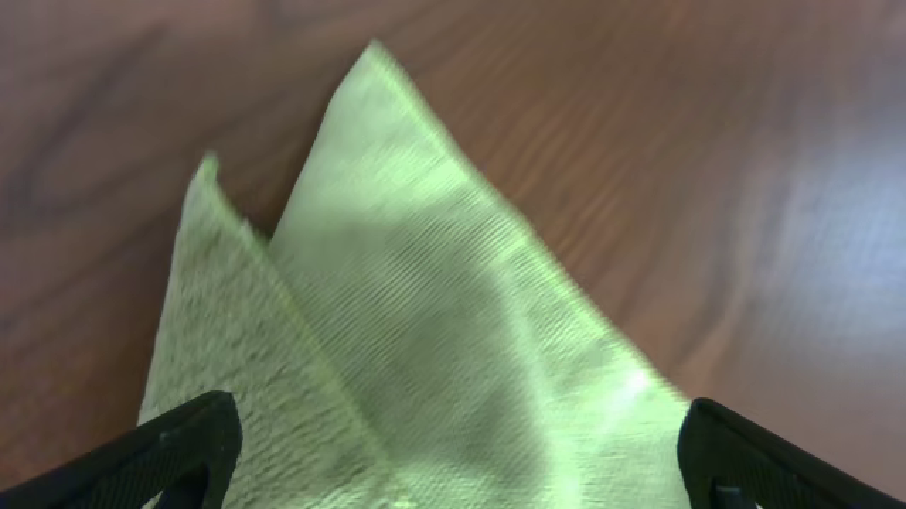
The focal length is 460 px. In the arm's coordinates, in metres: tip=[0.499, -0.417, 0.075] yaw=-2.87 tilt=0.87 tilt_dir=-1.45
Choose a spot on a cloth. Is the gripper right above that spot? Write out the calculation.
Cloth: at (439, 382)
Going straight down, the gripper lands at: (419, 428)
Error right in the picture ≈ 0.006 m
Error up in the picture ≈ 0.016 m
Picture right, in the arm's axes = (cos(yaw), sin(yaw)) = (cos(-2.87), sin(-2.87)) = (-0.963, -0.268)
Picture up, in the arm's axes = (-sin(yaw), cos(yaw)) = (0.268, -0.963)
Move = error right × picture right + error up × picture up = 0.006 × (-0.963, -0.268) + 0.016 × (0.268, -0.963) = (-0.001, -0.017) m
New position = tip + move = (0.499, -0.417) + (-0.001, -0.017) = (0.498, -0.434) m
Length of the move = √((-0.001)² + (-0.017)²) = 0.017 m
Lined up (within 0.02 m)? 0.017 < 0.02, so yes
